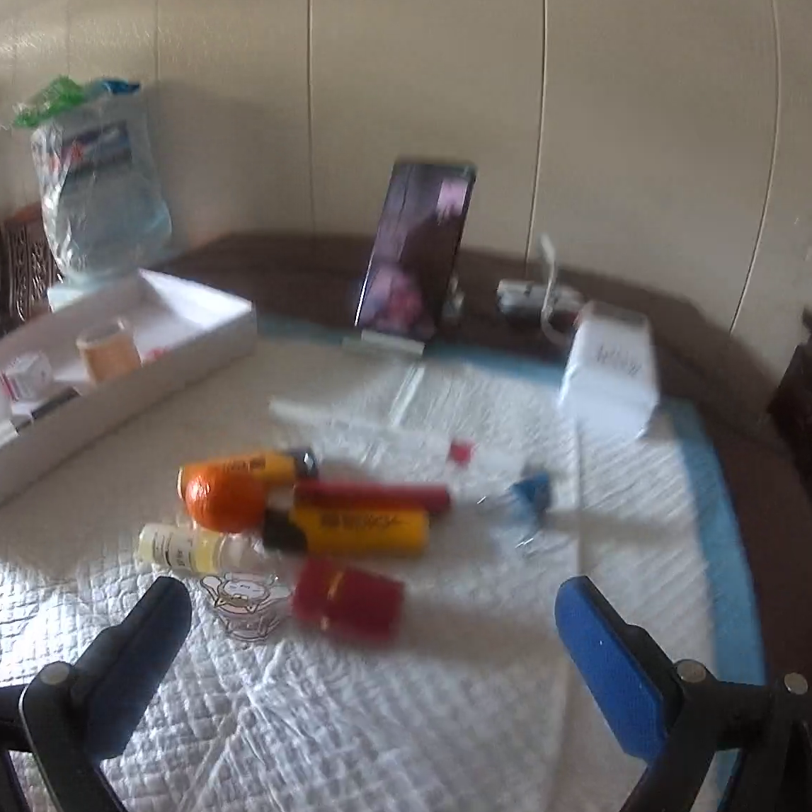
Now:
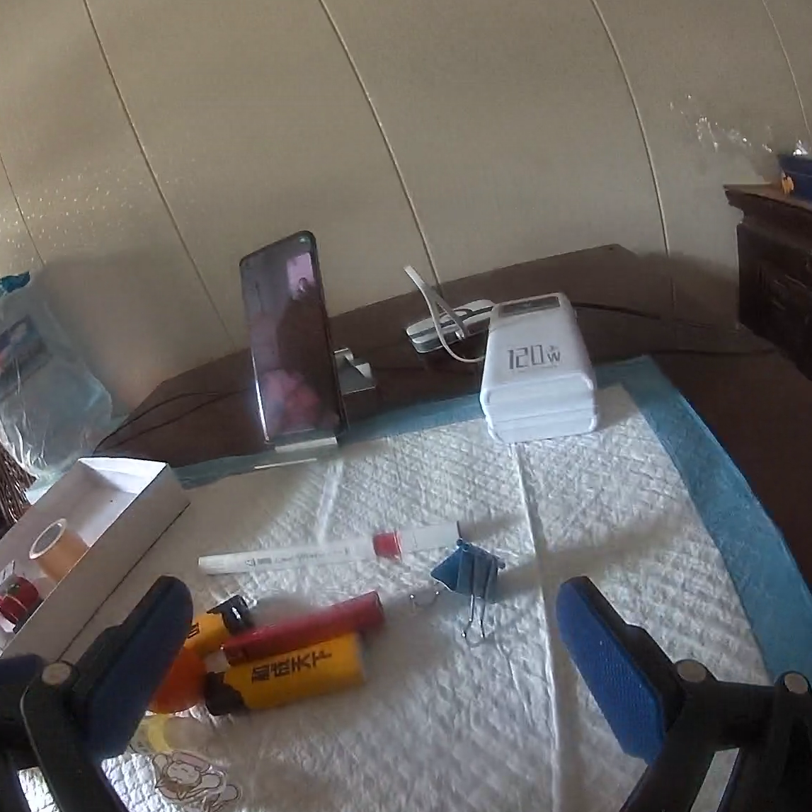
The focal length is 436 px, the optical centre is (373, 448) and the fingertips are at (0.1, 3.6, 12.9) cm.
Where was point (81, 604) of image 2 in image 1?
[113, 412]
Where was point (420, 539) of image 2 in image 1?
[490, 458]
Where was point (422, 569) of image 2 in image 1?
[485, 482]
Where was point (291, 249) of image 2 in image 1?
[451, 174]
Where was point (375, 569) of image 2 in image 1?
[443, 467]
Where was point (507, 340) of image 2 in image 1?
[597, 335]
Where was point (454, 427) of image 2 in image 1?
[528, 383]
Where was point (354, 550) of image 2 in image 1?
[429, 445]
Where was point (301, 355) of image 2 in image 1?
[422, 265]
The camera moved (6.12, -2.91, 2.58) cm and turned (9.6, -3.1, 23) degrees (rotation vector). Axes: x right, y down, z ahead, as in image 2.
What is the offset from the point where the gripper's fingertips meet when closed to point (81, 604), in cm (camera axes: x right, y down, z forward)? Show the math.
Match in image 1: (113, 412)
Lens distortion: too large to triangulate
Estimated depth ≈ 25.2 cm
Right of the camera ≈ -21.4 cm
Down from the camera ≈ 11.5 cm
From the fingertips = (right, down, depth) − fingertips = (-21.4, 11.5, 25.2) − (0.1, 3.6, 12.9) = (-21.5, 7.9, 12.3) cm
Between the fingers? no
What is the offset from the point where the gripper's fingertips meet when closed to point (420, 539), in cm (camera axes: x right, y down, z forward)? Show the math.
Match in image 1: (490, 458)
Lens distortion: small
With the camera's turn undone = (490, 458) rotated by (-9.6, 3.1, -23) degrees = (525, 478)
Shift in x = 525 − 420 = 105 px
Pixels from centre = 525 − 373 = 152 px
Depth = (focal length × move right − pixels from centre × move ahead) ÷ shift = (436 × 6.12 − 152 × 2.58) ÷ 105 = (2668.32 − 392.16) ÷ 105 = 2276.16 ÷ 105 = 21.7 cm
Right of the camera = (x − centre x) × depth ÷ focal length = (420 − 373) × 21.7 ÷ 436 = 2.3 cm
Down from the camera = (y − centre y) × depth ÷ focal length = (539 − 448) × 21.7 ÷ 436 = 4.5 cm
From the fingertips = (right, down, depth) − fingertips = (2.3, 4.5, 21.7) − (0.1, 3.6, 12.9) = (2.2, 0.9, 8.8) cm
Between the fingers? no
